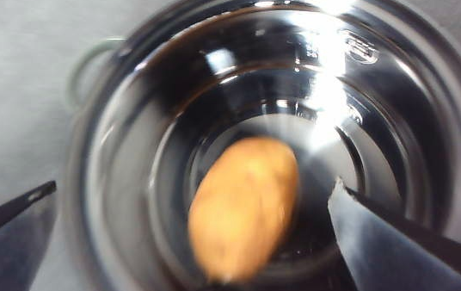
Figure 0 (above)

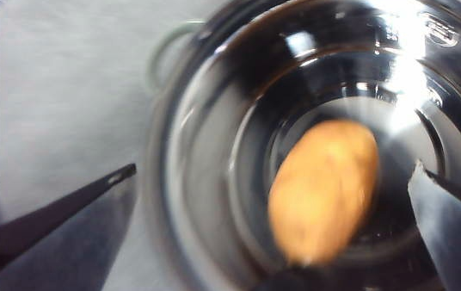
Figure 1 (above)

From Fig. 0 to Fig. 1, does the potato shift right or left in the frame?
right

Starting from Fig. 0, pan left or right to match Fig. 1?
left

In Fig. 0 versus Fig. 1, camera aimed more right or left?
right

